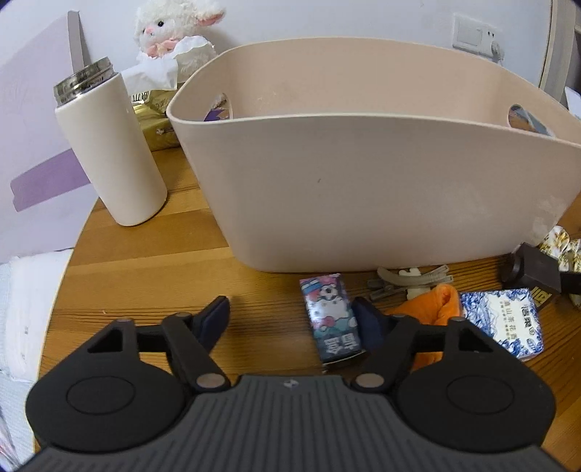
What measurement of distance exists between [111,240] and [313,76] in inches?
10.46

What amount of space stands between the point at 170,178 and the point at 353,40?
0.818 ft

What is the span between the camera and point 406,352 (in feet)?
0.238

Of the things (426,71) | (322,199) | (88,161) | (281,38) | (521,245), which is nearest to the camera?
(322,199)

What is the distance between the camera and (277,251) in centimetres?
15.8

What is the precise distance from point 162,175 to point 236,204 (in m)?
0.210

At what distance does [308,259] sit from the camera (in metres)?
0.162

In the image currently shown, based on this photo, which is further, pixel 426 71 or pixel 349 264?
pixel 426 71

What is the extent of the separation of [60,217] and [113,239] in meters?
0.501

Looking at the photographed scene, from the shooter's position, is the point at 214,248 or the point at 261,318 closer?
the point at 261,318

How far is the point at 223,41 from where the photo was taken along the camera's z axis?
414mm

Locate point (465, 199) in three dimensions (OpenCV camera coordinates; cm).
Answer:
(8.8, -1.9, 11.6)

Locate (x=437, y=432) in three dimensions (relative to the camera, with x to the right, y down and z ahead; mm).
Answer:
(30, 40, 38)

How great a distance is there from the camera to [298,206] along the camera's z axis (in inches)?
4.96

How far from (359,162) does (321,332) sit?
88 millimetres

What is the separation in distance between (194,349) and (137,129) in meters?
0.205

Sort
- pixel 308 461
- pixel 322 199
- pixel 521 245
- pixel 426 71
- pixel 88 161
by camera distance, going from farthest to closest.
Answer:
pixel 426 71, pixel 88 161, pixel 521 245, pixel 322 199, pixel 308 461

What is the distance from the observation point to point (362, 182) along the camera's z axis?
111 mm

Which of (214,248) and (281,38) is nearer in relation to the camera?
(214,248)

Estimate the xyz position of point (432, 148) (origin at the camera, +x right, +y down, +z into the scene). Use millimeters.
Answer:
(56, -35, 93)

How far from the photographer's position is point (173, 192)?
26.4 centimetres

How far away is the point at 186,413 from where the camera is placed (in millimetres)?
47

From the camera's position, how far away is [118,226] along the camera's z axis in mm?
239
